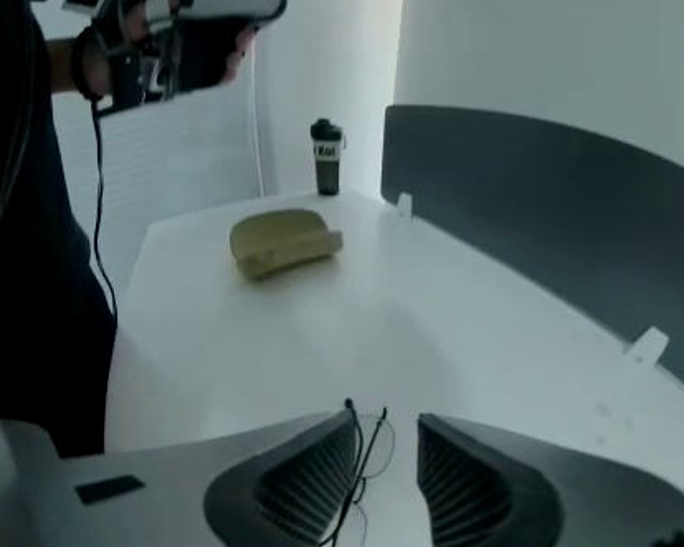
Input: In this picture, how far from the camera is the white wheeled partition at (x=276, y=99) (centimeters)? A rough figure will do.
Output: Not in view
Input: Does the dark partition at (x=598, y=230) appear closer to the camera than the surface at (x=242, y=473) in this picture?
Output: No
